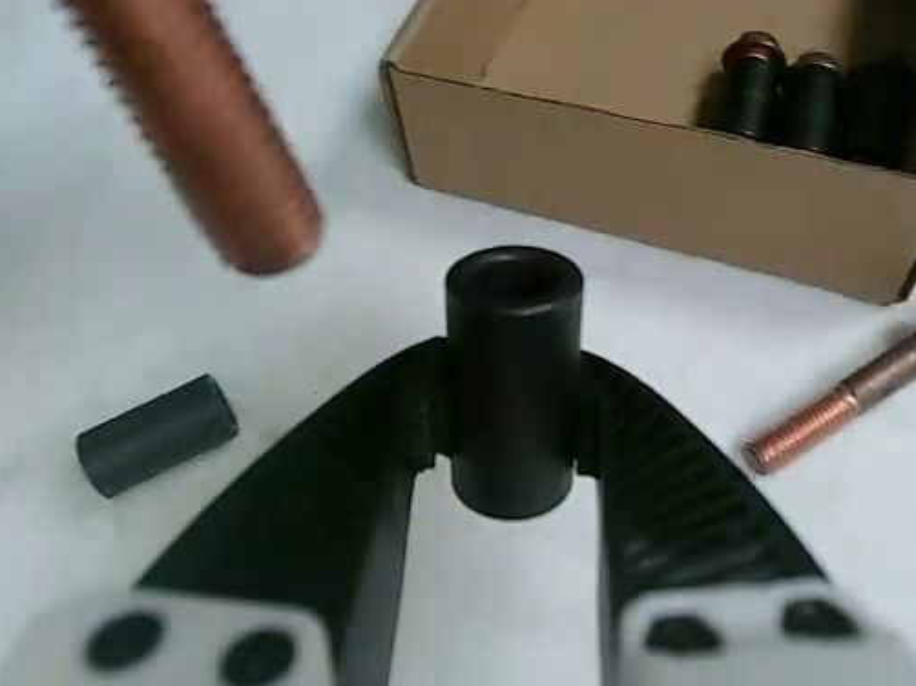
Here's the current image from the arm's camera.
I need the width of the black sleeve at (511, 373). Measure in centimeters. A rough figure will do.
2 cm.
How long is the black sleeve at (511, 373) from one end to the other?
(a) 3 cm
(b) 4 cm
b
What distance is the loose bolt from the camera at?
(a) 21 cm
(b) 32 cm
a
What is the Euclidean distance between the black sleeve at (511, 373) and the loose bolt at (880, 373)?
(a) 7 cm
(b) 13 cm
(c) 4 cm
b
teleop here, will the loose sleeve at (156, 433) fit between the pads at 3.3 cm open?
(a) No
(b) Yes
b
